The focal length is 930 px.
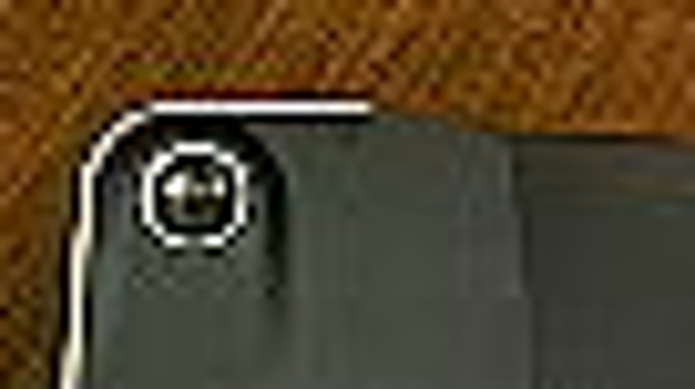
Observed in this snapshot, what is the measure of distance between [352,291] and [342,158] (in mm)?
69

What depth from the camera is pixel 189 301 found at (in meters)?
0.438

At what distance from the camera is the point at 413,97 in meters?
0.798

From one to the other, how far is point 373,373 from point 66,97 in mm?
398

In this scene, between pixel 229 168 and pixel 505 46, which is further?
pixel 505 46

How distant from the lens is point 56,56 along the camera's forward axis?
2.400ft

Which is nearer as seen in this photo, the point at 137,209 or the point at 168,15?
the point at 137,209

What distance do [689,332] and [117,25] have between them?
1.602 feet

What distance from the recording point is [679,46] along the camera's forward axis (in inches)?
34.91

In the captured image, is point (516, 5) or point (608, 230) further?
point (516, 5)

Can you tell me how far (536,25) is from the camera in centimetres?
85.1

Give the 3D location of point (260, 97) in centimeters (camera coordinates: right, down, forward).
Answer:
(-7.2, -8.1, 76.6)

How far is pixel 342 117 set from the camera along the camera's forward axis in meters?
0.486

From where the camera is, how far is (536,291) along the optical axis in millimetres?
515

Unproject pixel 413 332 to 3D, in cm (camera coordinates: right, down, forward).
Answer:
(3.2, 6.6, 45.8)

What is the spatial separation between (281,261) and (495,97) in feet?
1.383

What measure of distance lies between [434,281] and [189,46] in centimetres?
37.9

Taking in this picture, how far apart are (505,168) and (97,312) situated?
8.70 inches

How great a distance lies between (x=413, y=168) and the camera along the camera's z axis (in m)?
0.486

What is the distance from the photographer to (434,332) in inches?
18.10

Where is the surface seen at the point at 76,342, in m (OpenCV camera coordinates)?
(-0.123, 0.067, 0.425)
